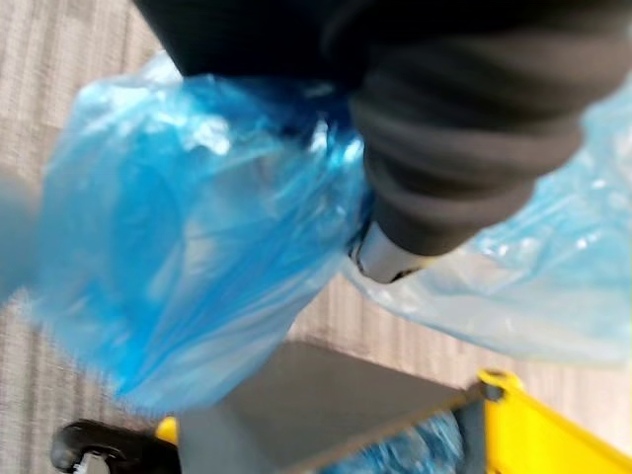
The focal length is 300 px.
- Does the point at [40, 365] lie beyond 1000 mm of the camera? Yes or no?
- No.
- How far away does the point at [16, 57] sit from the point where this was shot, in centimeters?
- 42.6 cm or so.
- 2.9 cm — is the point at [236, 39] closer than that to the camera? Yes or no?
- No.
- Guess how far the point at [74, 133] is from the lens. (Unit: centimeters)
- 8.1 cm, roughly.
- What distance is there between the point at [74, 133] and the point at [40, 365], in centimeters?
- I get 52.8 cm.
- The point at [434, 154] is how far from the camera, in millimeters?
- The point at [434, 154] sits about 54 mm away.
